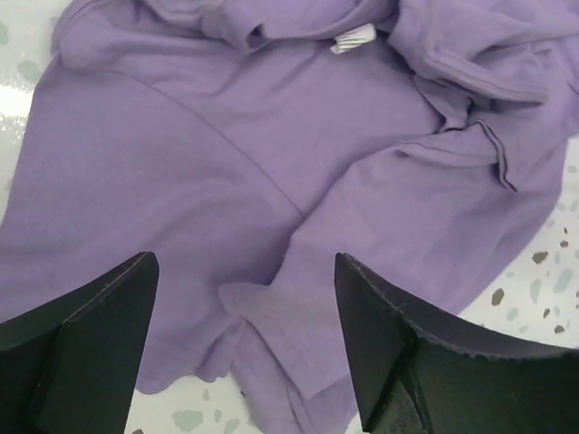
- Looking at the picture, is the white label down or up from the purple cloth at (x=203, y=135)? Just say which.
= up
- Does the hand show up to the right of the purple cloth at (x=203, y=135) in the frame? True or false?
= True
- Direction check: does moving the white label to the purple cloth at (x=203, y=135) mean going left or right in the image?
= left
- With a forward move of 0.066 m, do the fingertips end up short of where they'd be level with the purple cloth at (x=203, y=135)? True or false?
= True
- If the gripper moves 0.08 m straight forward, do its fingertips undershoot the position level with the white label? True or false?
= True
